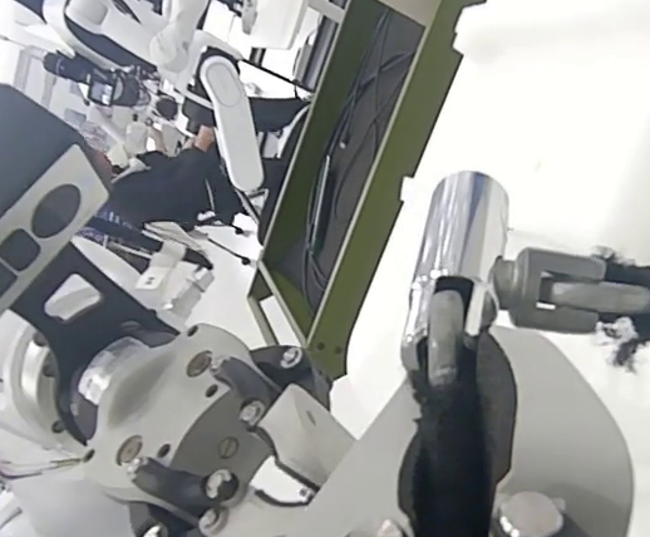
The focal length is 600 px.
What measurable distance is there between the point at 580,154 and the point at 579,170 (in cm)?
1.1

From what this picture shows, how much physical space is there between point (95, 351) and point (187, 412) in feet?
0.222

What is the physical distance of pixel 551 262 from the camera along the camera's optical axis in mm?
117

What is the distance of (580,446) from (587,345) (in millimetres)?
296

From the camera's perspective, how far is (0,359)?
0.274m

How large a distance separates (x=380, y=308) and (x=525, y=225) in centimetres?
23.9

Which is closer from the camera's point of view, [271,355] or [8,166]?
[8,166]

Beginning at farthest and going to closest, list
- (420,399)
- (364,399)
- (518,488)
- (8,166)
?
(364,399) > (8,166) > (420,399) > (518,488)

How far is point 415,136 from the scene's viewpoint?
0.731m

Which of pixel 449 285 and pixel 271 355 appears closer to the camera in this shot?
pixel 449 285

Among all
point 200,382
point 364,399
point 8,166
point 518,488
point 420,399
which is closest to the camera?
point 518,488

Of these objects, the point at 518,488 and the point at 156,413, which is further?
the point at 156,413

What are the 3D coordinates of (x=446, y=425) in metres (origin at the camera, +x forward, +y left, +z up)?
(0.101, -0.021, -0.027)

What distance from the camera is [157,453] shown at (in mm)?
210

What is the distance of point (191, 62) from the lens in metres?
2.380

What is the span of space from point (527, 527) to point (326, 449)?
11.7 centimetres

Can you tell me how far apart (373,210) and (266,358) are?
1.765ft

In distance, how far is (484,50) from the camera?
50.5cm

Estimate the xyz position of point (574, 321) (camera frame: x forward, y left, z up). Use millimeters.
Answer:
(114, -49, -10)

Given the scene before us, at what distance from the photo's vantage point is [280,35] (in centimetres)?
249.1

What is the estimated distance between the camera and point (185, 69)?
2.356 meters

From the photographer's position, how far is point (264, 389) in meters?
0.207

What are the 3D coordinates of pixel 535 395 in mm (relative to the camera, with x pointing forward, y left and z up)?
(93, -34, -20)
